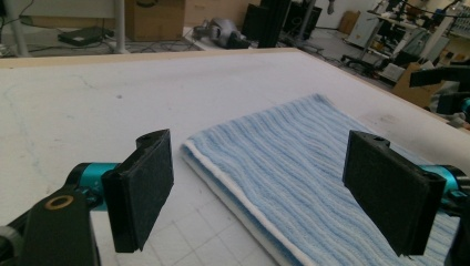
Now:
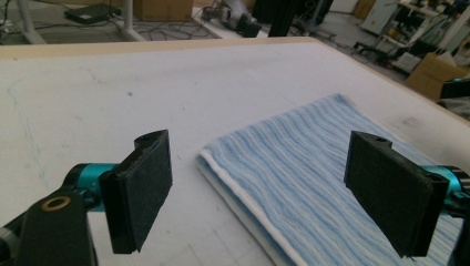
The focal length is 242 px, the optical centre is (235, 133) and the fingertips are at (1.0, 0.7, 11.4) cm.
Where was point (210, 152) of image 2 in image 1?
[193, 142]
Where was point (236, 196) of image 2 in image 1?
[216, 178]
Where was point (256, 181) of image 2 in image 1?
[236, 166]
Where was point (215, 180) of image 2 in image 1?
[197, 165]
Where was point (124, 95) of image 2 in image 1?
[114, 98]
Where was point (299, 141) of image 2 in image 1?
[278, 133]
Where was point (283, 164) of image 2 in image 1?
[262, 153]
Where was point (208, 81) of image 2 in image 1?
[194, 86]
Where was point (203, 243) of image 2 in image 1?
[186, 219]
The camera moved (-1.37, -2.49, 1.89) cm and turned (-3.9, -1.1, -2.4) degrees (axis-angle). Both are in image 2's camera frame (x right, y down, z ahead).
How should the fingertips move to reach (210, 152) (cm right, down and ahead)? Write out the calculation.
Match in image 1: (193, 142)
Lens distortion: small
Corrected for the turn = (193, 142) rotated by (3.9, 1.1, 2.4) degrees = (198, 124)
Disparity in y = 124 - 152 = -28 px
Pixels from centre = 124 - 133 = -9 px
Depth = (focal length * move down - pixels from centre * move ahead) / disparity = (242 * (-2.49) - (-9) * 1.89) / (-28) = (-602.58 - (-17.01)) / (-28) = -585.57 / (-28) = 20.9 cm
Right of the camera = (x - centre x) * depth / focal length = (210 - 235) * 20.9 / 242 = -2.2 cm
Down from the camera = (y - centre y) * depth / focal length = (152 - 133) * 20.9 / 242 = 1.6 cm
From the fingertips = (right, down, depth) - fingertips = (-2.2, 1.6, 20.9) - (1.0, 0.7, 11.4) = (-3.2, 0.9, 9.5) cm
Between the fingers? no
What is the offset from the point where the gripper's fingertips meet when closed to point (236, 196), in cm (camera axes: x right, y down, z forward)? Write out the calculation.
Match in image 1: (216, 178)
Lens distortion: small
Corrected for the turn = (216, 178) rotated by (3.9, 1.1, 2.4) degrees = (219, 160)
Disparity in y = 160 - 196 = -36 px
Pixels from centre = 160 - 133 = 27 px
Depth = (focal length * move down - pixels from centre * move ahead) / disparity = (242 * (-2.49) - 27 * 1.89) / (-36) = (-602.58 - 51.03) / (-36) = -653.61 / (-36) = 18.2 cm
Right of the camera = (x - centre x) * depth / focal length = (236 - 235) * 18.2 / 242 = 0.1 cm
Down from the camera = (y - centre y) * depth / focal length = (196 - 133) * 18.2 / 242 = 4.7 cm
From the fingertips = (right, down, depth) - fingertips = (0.1, 4.7, 18.2) - (1.0, 0.7, 11.4) = (-0.9, 4.0, 6.8) cm
Between the fingers? no
